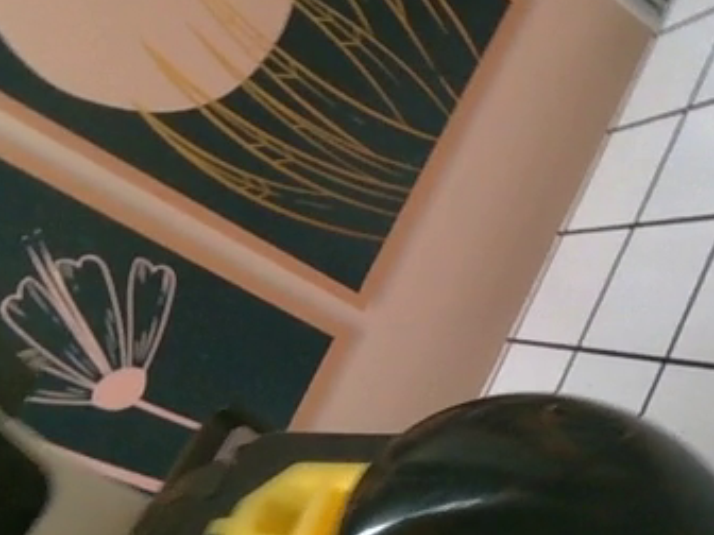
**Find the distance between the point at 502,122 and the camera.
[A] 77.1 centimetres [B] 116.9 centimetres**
[A] 77.1 centimetres

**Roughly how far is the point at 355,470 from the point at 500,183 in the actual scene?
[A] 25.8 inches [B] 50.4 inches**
[A] 25.8 inches

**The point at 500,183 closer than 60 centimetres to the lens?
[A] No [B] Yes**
[A] No

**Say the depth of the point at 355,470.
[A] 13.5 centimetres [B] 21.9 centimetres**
[A] 13.5 centimetres

